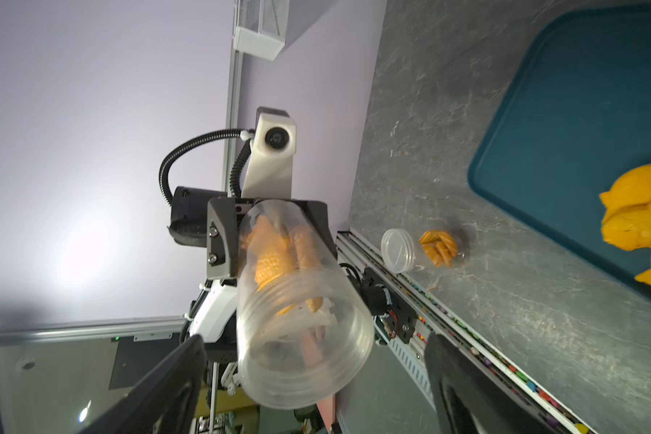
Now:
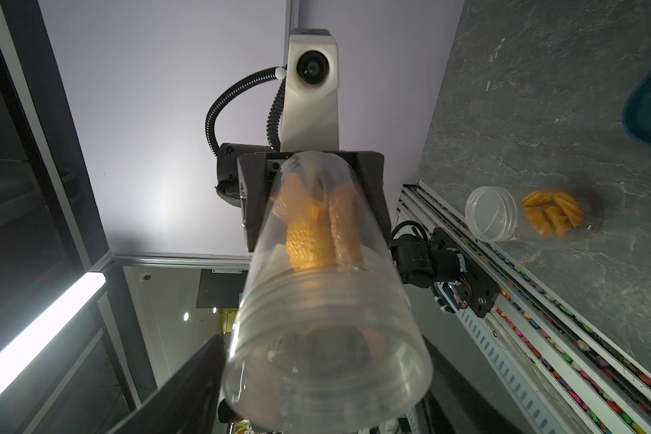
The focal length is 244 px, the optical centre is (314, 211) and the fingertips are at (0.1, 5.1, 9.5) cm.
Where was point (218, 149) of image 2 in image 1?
[171, 194]
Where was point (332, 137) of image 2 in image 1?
[285, 188]
